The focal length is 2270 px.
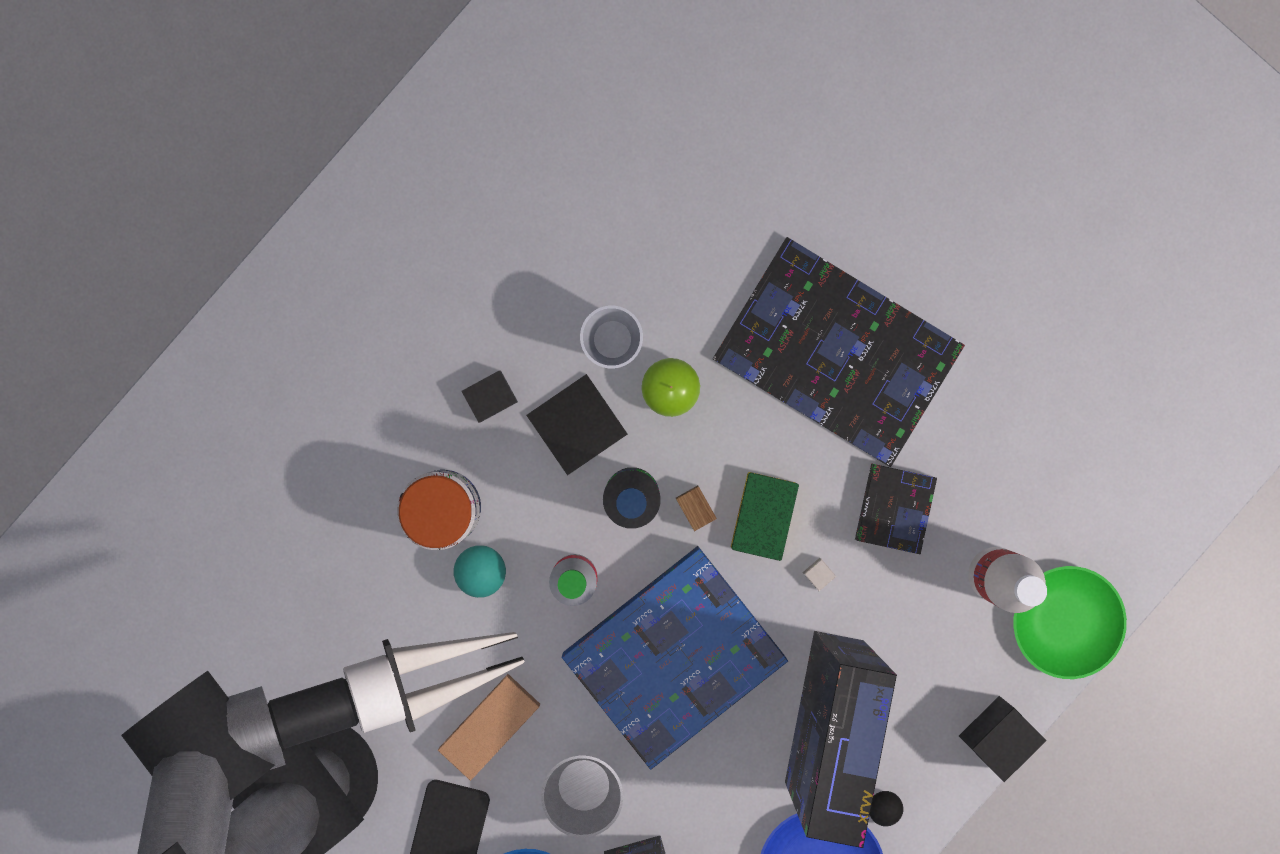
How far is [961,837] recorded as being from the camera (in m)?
3.12

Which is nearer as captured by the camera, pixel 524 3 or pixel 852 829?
pixel 852 829

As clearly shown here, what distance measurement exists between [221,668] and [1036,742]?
0.89 m

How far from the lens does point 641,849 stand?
2444 millimetres

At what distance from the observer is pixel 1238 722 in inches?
122.66

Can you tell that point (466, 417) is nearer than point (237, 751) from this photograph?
No

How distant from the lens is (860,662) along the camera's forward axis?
222.5 cm

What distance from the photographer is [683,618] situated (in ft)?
7.99

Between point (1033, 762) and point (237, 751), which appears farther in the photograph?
point (1033, 762)

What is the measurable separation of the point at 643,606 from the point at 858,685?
0.34 m

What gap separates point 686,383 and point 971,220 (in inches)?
14.38

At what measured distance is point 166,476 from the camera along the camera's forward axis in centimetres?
249.1

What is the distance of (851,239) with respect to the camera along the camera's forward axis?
8.167 feet

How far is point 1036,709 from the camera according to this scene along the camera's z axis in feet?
8.18

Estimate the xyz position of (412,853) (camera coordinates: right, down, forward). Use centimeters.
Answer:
(-24.9, 46.7, 248.7)

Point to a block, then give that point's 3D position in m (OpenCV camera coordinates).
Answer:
(489,396), at (-0.163, -0.033, 2.463)

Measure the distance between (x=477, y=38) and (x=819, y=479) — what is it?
61.1cm

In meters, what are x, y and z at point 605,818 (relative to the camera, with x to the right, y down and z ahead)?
(-0.037, 0.421, 2.441)
